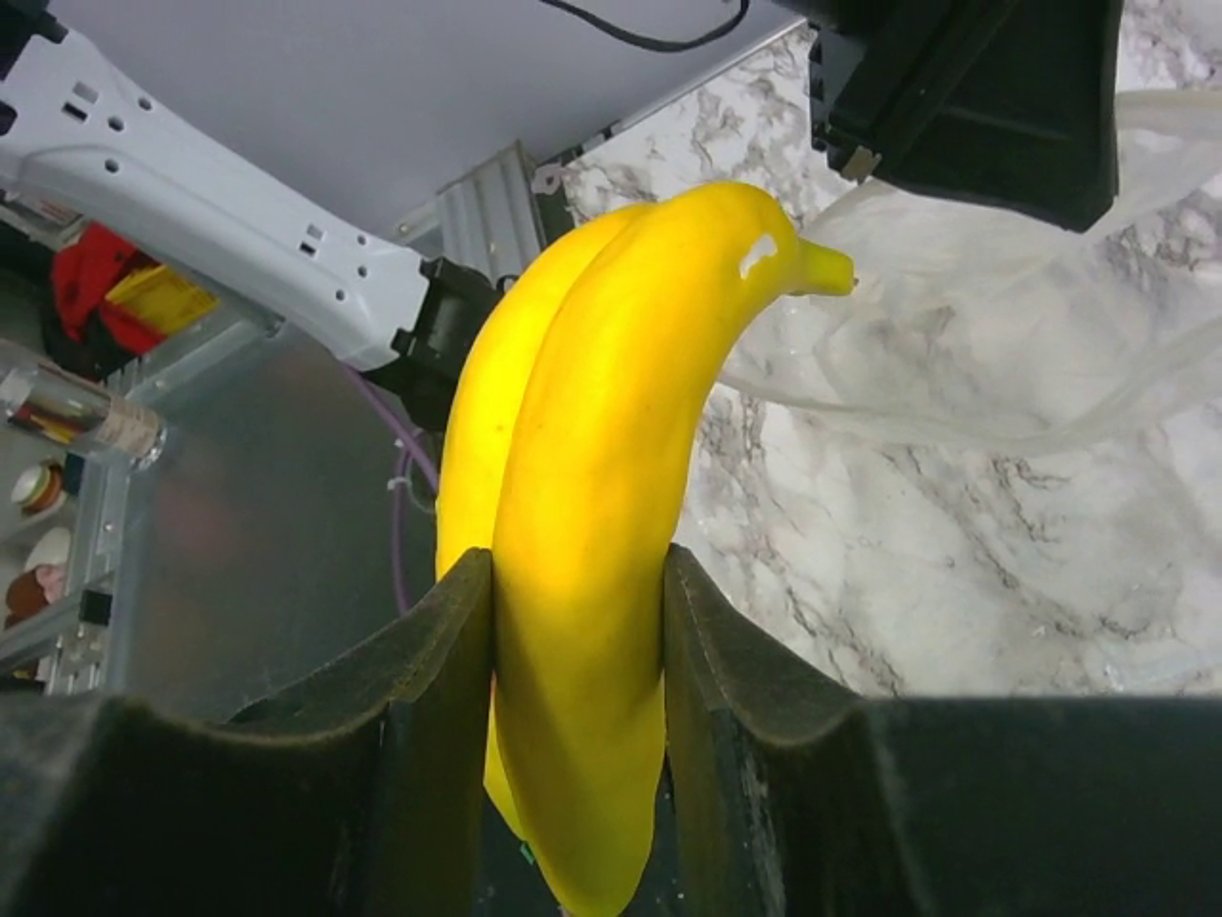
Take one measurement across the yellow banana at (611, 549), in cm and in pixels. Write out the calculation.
Actual size ≈ 12.9 cm
Edges: (517, 811), (743, 185)
Size in pixels = √((743 - 517)² + (811 - 185)²) = 666 px
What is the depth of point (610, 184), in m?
0.61
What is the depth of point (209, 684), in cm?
59.4
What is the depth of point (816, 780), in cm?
4.5
